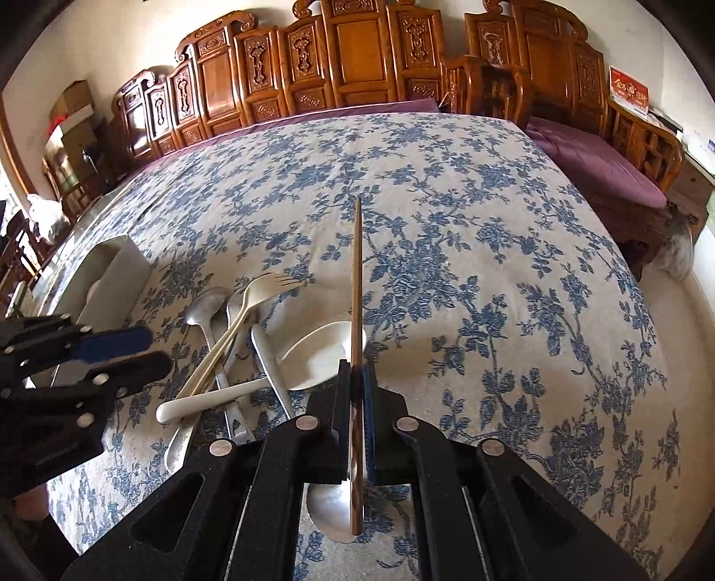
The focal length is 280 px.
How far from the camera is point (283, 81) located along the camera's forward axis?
2.954 feet

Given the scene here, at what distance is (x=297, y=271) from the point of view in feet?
0.722

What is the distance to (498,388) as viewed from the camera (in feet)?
0.463

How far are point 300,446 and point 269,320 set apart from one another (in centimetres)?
13.6

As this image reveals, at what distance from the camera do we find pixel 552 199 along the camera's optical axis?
0.244 metres

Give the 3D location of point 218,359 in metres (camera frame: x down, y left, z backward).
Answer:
(0.039, 0.093, -0.167)

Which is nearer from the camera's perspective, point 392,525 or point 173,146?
point 392,525

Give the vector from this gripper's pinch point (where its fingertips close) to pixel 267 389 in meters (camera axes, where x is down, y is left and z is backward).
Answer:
(0.019, 0.057, -0.033)

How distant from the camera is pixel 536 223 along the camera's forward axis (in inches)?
8.68

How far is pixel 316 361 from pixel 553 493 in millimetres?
139

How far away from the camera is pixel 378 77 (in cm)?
85.0

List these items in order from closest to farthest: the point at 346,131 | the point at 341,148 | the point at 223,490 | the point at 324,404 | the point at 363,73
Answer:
the point at 223,490, the point at 324,404, the point at 341,148, the point at 346,131, the point at 363,73

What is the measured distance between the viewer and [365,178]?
0.984ft

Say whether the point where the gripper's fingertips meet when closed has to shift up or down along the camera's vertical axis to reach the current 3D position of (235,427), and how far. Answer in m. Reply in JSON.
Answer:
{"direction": "down", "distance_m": 0.042}

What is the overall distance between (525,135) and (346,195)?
15.52 inches

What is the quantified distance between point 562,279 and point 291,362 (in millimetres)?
216

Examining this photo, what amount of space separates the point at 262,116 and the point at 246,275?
1214mm

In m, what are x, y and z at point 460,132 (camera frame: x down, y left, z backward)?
(-0.285, -0.177, -0.376)

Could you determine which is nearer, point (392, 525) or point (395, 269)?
point (392, 525)

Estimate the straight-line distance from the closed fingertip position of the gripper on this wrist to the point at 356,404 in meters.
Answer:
0.023

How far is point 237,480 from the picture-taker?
62 mm

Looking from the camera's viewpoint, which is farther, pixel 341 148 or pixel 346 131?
pixel 346 131

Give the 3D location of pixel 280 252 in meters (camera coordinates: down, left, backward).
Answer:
(-0.044, 0.068, -0.238)

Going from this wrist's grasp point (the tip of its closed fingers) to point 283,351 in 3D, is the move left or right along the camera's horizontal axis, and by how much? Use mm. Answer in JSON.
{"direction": "left", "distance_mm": 49}

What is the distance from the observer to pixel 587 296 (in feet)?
0.542

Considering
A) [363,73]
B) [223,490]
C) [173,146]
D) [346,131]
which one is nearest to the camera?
[223,490]

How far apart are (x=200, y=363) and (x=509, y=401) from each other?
21.0 cm
